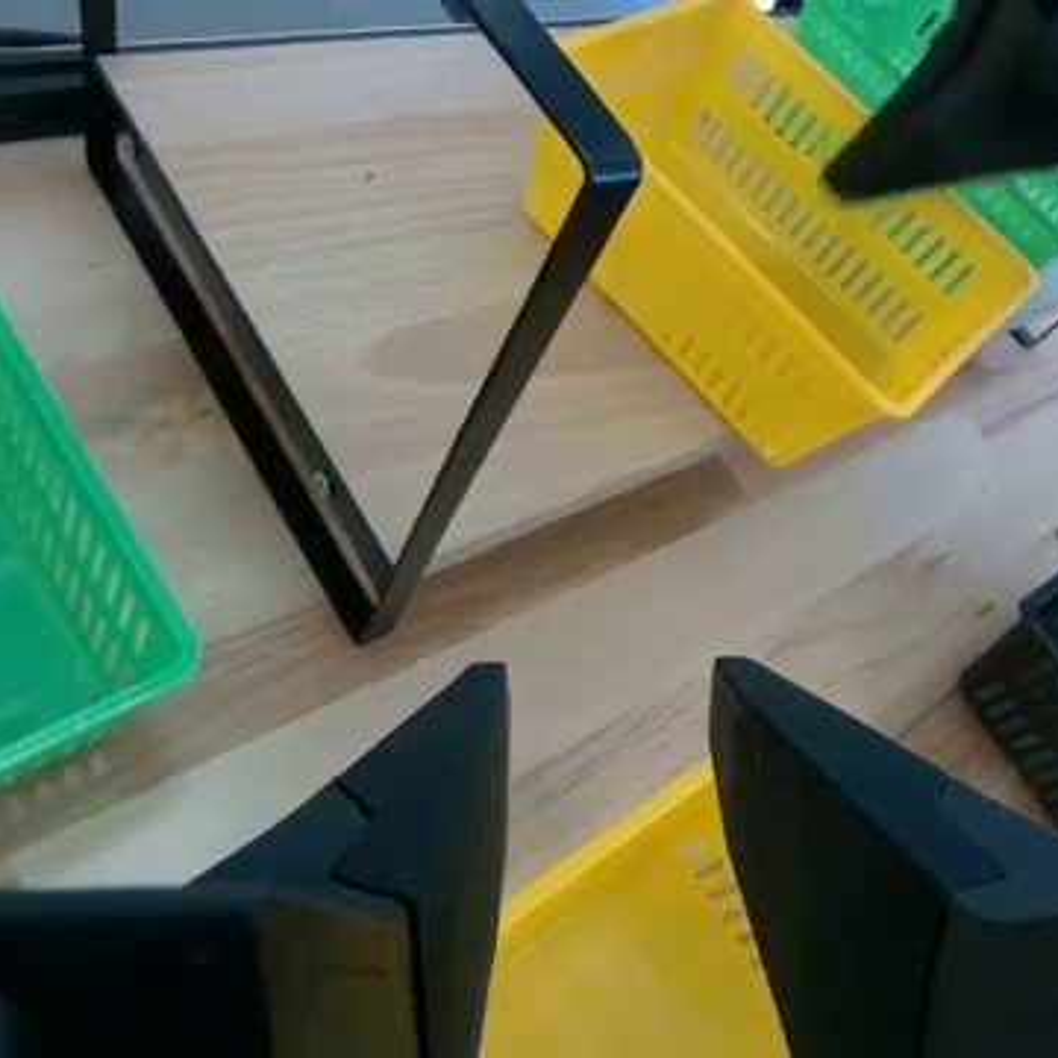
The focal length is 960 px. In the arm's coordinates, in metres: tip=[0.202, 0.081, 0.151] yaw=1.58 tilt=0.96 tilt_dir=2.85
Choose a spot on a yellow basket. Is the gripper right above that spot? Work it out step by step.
Yellow basket: at (777, 248)
Going straight down, the gripper lands at: (310, 930)
Offset right in the picture ≈ 0.148 m
Offset up in the picture ≈ 0.258 m
Picture right, in the arm's axes = (cos(yaw), sin(yaw)) = (cos(1.58), sin(1.58)) = (-0.009, 1.000)
Picture up, in the arm's axes = (-sin(yaw), cos(yaw)) = (-1.000, -0.009)
Move = offset right × picture right + offset up × picture up = 0.148 × (-0.009, 1.000) + 0.258 × (-1.000, -0.009) = (-0.259, 0.146) m
Goal = tip + move = (0.202, 0.081) + (-0.259, 0.146) = (-0.057, 0.227) m
Distance to move = √((-0.259)² + 0.146²) = 0.297 m
Lined up (within 0.02 m)? 0.297 ≥ 0.02, so no
